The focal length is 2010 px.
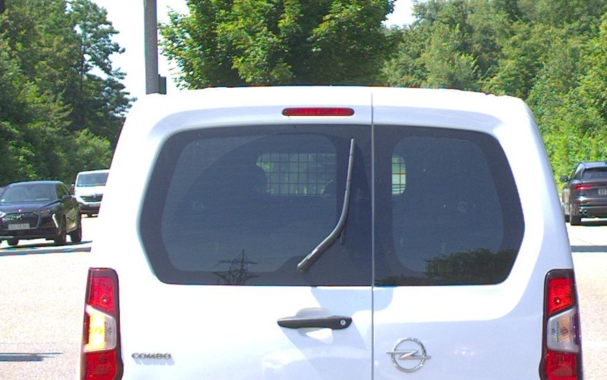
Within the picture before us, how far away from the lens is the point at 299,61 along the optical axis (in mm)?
48993

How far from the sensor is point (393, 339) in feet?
21.6

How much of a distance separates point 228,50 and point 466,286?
139ft

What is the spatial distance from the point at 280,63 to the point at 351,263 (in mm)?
41786

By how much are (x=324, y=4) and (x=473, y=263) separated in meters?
41.5

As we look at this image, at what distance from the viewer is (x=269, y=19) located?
49.0m

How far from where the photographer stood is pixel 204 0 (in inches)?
2011

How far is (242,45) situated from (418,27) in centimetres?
452

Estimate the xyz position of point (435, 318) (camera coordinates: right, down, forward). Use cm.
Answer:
(43, 42, 661)

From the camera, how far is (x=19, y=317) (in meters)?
21.3

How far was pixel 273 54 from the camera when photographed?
47.9 metres

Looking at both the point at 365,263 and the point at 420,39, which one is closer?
the point at 365,263

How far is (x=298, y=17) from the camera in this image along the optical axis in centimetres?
4863

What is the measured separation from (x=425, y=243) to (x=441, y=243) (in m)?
0.11

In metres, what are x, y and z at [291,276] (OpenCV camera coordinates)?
(-0.04, 0.28, 6.63)

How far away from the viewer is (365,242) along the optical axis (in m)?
6.59

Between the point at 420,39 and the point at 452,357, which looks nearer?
the point at 452,357

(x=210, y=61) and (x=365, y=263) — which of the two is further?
(x=210, y=61)

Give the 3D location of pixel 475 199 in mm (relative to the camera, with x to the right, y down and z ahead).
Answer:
(588, 30, 6876)

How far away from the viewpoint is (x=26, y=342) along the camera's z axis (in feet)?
59.7

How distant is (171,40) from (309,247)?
112 ft
